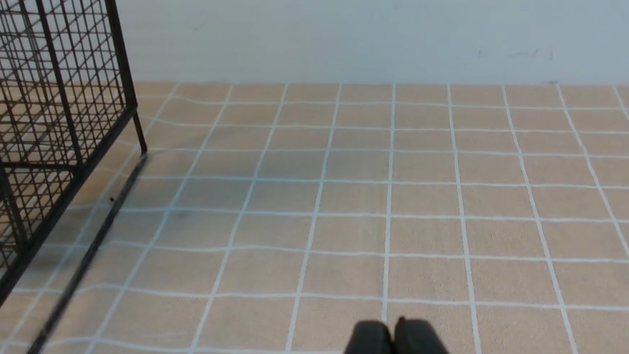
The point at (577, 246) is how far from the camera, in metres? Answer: 0.387 m
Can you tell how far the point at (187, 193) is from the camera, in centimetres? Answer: 45.6 cm
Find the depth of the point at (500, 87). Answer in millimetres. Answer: 576 mm
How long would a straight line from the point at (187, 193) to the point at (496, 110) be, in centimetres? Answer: 26.5 cm
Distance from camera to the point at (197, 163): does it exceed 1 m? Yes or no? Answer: no
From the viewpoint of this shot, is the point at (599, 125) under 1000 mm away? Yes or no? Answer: yes
